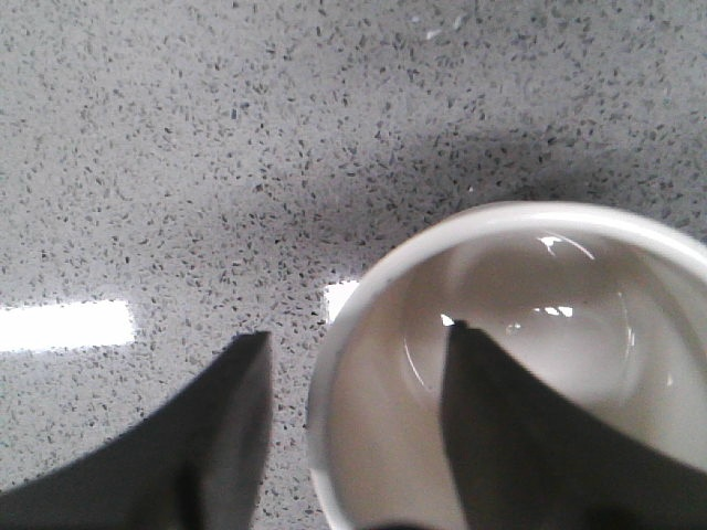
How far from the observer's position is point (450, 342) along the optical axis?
11.8 centimetres

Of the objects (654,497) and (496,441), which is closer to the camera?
(654,497)

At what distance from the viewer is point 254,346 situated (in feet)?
0.359

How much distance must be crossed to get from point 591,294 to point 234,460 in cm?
13.4

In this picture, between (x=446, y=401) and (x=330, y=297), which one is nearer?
(x=446, y=401)

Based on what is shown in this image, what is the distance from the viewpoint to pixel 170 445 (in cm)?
7.5

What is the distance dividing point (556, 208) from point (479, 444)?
0.153 feet

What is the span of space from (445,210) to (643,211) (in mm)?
63

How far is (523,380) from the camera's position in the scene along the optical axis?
0.094 metres

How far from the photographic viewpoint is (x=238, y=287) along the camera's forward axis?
0.685 ft

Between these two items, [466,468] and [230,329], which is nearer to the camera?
[466,468]

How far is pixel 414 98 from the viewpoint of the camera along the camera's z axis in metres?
0.188

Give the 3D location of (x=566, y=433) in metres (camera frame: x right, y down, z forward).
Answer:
(0.030, 0.027, 0.078)

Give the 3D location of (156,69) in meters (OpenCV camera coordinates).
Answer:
(-0.075, -0.065, 0.206)

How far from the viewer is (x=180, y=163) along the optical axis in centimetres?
20.8

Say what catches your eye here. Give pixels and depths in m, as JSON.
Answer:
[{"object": "table", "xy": [167, 165], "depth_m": 0.210}, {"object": "mug", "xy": [574, 359], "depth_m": 0.183}]

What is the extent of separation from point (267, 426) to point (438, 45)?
0.135m

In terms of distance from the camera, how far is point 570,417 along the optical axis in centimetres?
8.2
